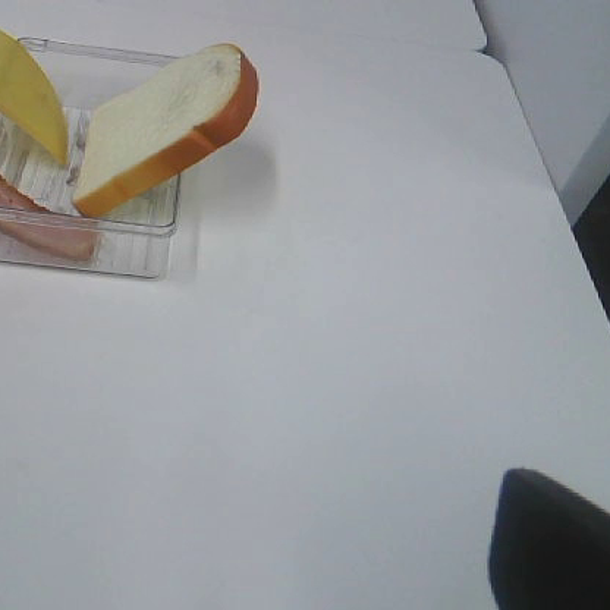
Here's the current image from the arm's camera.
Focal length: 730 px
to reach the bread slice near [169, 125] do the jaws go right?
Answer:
No
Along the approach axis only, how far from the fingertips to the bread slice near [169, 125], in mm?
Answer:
360 mm
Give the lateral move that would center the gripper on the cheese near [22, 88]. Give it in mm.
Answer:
Left: 115 mm
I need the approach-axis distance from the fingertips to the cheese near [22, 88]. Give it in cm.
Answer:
42.7 cm
